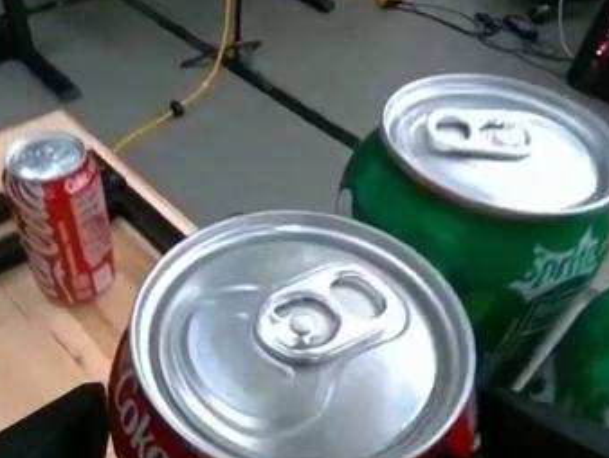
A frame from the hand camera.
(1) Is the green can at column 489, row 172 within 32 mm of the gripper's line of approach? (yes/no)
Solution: no
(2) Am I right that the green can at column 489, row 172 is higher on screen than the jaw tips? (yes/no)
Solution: yes
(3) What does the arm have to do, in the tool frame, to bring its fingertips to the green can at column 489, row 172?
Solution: right 37 mm, up 40 mm, forward 26 mm
